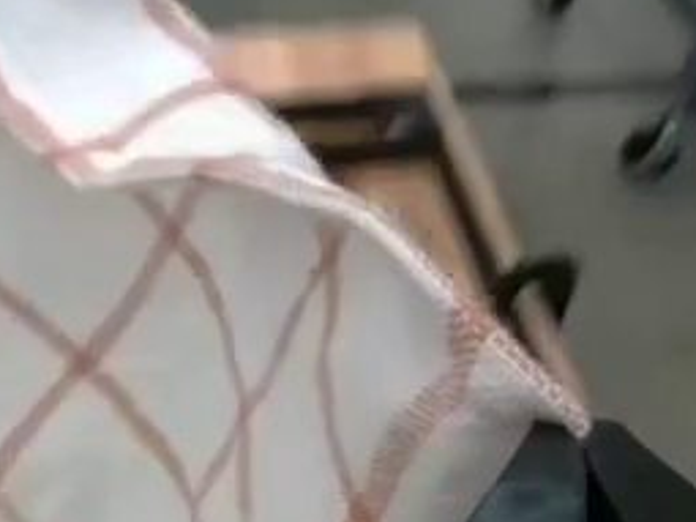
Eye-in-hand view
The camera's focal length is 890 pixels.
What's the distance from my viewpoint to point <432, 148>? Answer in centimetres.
80.2
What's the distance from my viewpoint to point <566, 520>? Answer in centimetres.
7.4
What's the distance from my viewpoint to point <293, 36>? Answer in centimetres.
91.3
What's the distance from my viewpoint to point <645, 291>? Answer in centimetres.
165.3
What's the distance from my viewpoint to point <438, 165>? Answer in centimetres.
79.6
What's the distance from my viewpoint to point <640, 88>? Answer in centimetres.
204.5
